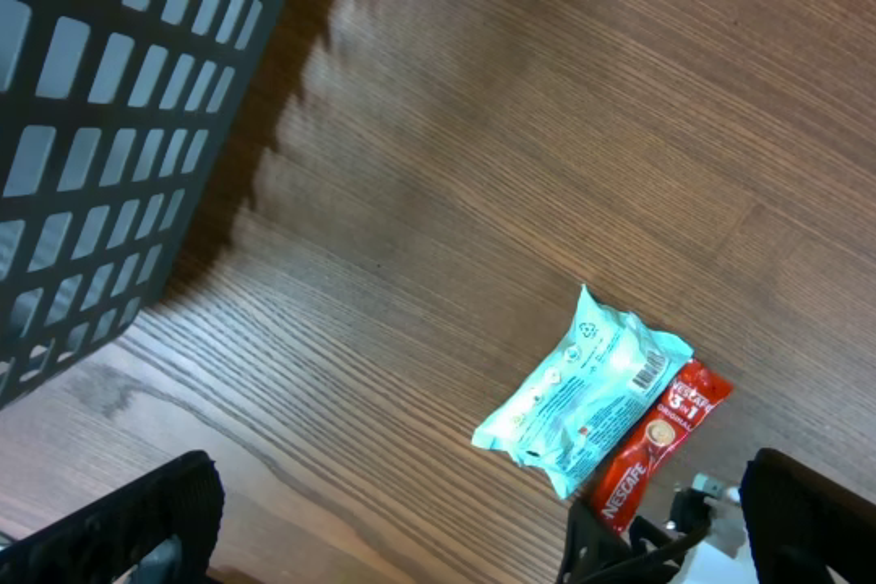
From the end effector fingertips to the teal packet it is 243 mm.
